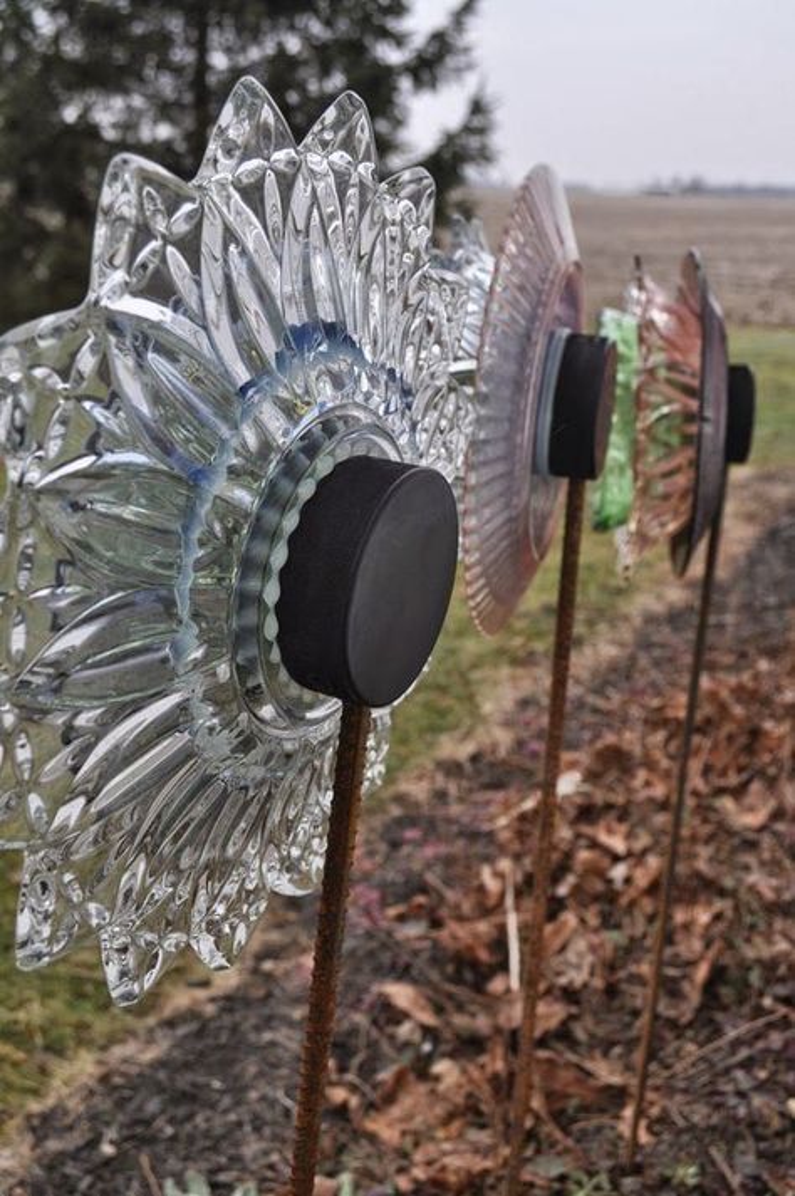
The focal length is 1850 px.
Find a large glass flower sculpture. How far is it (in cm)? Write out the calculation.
Position in the image: (520, 398)
Edge pixels: (493, 629), (547, 166)
Size in the image = sqrt((547 - 493)^2 + (629 - 166)^2) = 466 px
Actual size: about 24.0 cm
Distance = focal length * actual size / size in the image = 1850 * 24.0 / 466 = 95.3 cm
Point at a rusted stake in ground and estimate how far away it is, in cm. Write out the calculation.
Position in the image: (676, 832)
Edge pixels: (631, 1164), (722, 495)
Size in the image = sqrt((722 - 631)^2 + (1164 - 495)^2) = 675 px
Actual size: about 43.5 cm
Distance = focal length * actual size / size in the image = 1850 * 43.5 / 675 = 119.2 cm
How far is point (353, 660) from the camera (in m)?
0.704
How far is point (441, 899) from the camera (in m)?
1.607
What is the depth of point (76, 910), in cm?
71.3
